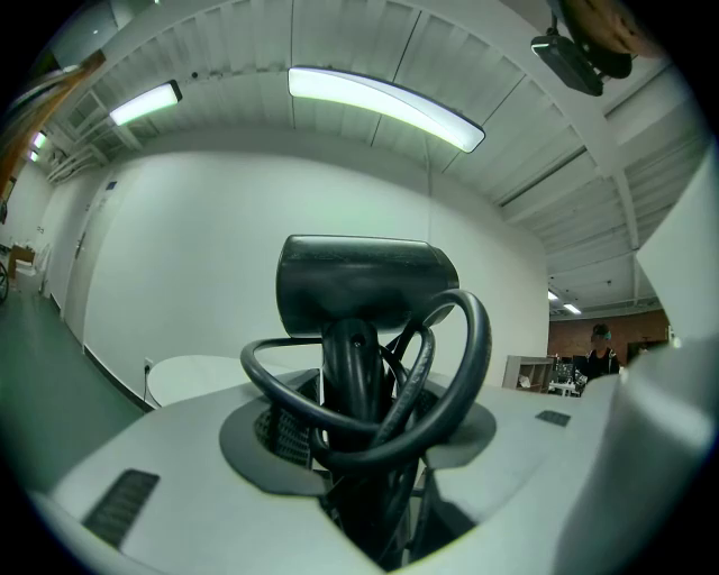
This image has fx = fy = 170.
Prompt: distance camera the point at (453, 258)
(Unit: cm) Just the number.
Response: 124.2

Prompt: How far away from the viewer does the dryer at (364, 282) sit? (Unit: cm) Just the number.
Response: 10.5

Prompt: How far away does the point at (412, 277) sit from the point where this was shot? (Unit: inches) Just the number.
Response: 4.3

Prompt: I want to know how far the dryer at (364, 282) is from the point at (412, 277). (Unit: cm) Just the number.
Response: 3.3

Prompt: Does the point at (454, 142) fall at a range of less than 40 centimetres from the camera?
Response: no

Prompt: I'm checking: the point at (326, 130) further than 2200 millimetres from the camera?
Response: no

